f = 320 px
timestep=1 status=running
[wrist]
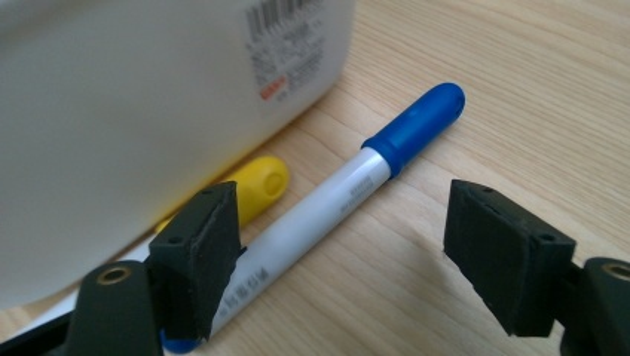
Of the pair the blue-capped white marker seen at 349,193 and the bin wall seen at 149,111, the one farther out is the blue-capped white marker.
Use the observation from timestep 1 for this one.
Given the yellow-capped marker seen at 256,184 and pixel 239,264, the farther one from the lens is the yellow-capped marker seen at 256,184.
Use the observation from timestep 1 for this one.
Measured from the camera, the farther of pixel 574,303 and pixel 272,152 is pixel 272,152.
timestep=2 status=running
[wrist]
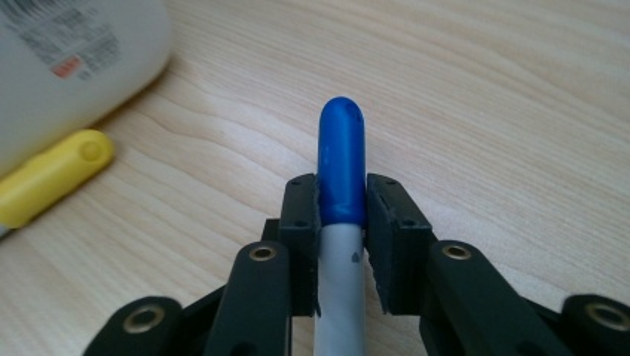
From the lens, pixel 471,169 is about 0.135 m away.
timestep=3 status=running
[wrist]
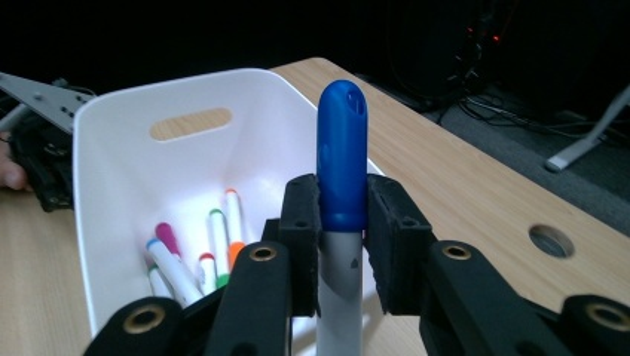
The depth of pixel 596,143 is 1.606 m.
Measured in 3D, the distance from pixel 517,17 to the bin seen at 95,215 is 2.105 m.
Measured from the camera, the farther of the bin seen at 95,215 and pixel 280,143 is pixel 280,143.
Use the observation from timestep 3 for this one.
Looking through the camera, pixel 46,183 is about 0.305 m away.
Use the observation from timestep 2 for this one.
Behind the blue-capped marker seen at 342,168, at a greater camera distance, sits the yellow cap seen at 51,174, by 0.027 m.
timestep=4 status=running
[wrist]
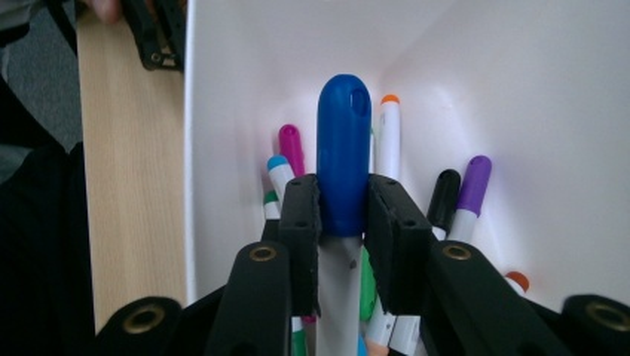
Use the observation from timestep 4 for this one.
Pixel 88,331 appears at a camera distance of 0.254 m.
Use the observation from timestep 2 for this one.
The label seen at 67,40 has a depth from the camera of 0.113 m.
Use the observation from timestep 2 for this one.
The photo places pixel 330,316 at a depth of 0.079 m.
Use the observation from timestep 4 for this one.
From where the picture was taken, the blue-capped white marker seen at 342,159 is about 0.103 m away.
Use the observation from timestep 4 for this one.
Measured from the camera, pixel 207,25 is 0.118 m away.
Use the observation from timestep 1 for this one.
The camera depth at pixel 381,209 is 0.120 m.
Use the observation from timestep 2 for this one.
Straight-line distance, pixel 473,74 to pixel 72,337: 0.200 m.
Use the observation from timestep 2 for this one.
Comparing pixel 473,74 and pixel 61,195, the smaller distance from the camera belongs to pixel 61,195.
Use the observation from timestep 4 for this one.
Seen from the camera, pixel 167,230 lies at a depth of 0.227 m.
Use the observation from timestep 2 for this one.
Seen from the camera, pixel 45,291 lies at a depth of 0.117 m.
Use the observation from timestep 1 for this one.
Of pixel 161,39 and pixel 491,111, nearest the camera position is pixel 161,39.
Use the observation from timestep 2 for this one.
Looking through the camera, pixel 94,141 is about 0.130 m away.
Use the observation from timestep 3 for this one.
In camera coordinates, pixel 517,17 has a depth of 1.690 m.
